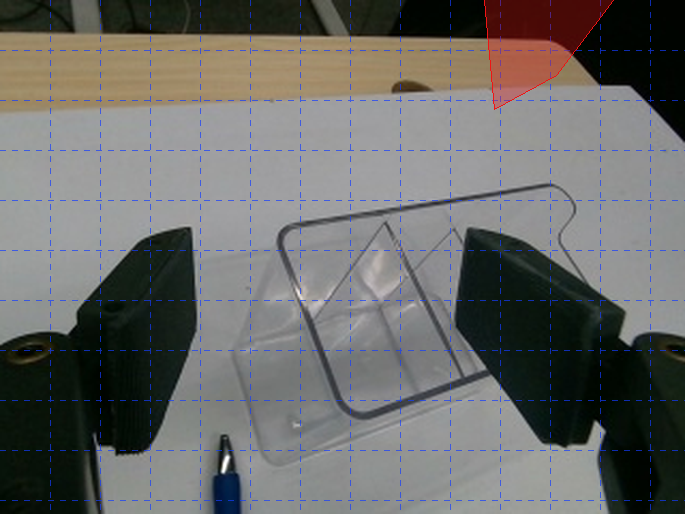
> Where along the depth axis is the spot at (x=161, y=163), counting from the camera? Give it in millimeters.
approx. 262 mm
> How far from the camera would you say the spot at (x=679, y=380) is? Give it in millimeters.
approx. 68 mm
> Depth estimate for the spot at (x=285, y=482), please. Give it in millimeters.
approx. 199 mm
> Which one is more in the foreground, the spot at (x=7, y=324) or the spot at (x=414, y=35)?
the spot at (x=7, y=324)
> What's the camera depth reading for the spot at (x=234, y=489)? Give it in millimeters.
approx. 183 mm
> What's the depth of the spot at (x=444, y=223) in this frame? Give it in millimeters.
approx. 183 mm
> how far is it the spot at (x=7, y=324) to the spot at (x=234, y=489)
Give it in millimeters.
approx. 123 mm
